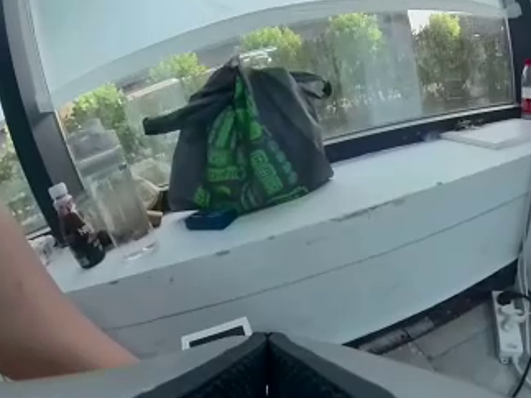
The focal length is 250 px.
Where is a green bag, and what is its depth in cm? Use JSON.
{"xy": [239, 143], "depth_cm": 44.3}
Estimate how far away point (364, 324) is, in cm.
46.7
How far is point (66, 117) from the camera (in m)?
0.583
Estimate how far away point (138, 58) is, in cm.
54.8
